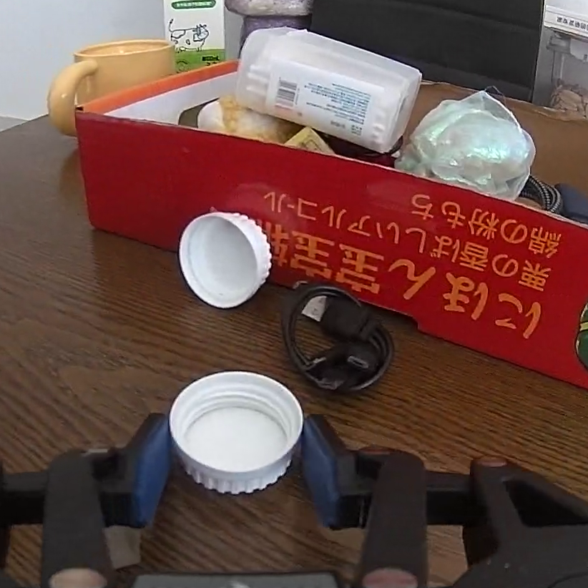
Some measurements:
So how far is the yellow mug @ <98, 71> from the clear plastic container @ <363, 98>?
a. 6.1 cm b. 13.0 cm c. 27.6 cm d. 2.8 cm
c.
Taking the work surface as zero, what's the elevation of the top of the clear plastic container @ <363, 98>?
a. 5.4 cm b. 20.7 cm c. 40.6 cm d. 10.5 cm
d.
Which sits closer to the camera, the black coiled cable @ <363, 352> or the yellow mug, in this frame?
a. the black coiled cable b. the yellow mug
a.
